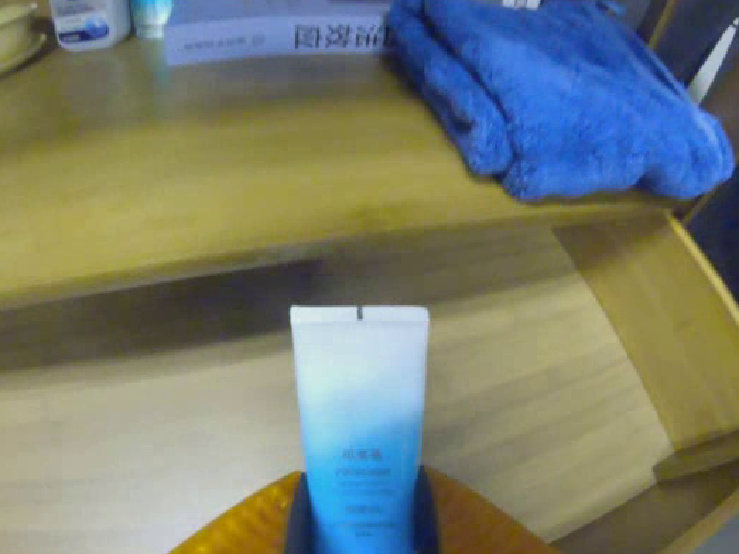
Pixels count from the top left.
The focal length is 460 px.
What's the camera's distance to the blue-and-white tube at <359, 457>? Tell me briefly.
The depth of the blue-and-white tube at <359, 457> is 0.120 m.
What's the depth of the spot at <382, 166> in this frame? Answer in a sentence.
The spot at <382, 166> appears at a camera distance of 0.215 m.
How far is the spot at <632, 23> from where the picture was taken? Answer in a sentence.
Relative to the camera, the spot at <632, 23> sits at a depth of 0.240 m.
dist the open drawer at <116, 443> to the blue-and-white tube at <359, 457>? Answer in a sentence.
The distance of the open drawer at <116, 443> from the blue-and-white tube at <359, 457> is about 0.190 m.
